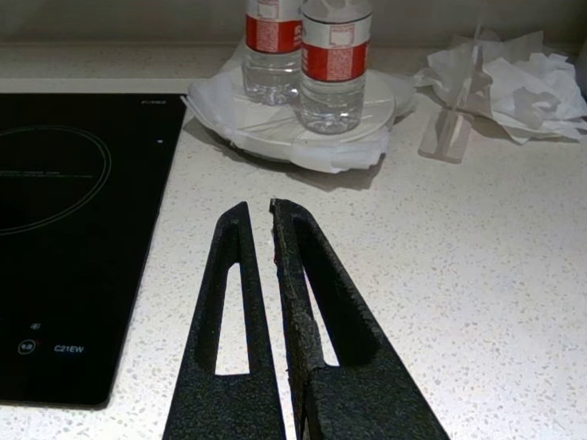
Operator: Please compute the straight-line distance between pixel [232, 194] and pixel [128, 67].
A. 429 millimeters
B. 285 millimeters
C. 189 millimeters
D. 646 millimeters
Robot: B
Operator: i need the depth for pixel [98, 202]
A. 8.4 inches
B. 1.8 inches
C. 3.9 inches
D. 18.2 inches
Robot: D
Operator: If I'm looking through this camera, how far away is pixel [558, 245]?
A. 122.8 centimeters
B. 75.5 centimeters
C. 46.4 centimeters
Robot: C
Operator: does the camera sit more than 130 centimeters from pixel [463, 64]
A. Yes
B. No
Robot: B
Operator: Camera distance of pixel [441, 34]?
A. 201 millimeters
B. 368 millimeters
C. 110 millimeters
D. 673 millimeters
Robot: D
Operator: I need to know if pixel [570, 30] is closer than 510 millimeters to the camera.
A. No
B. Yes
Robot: A
